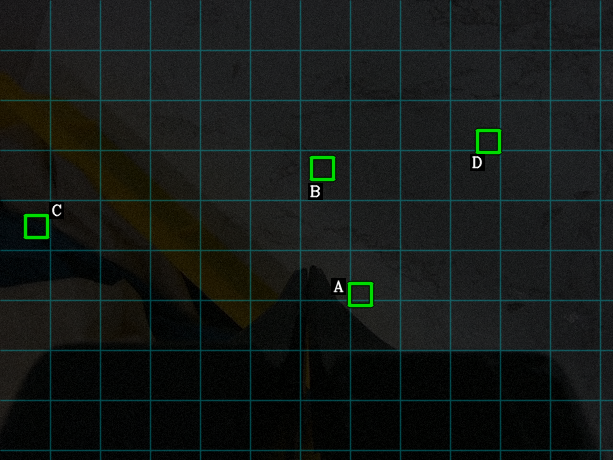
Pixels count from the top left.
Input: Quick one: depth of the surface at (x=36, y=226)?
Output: 0.259m.
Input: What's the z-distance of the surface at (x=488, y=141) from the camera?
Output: 0.226m.
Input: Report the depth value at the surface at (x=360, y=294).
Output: 0.278m.
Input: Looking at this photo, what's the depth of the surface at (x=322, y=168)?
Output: 0.264m.
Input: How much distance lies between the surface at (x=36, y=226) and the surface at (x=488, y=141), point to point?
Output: 0.305m.
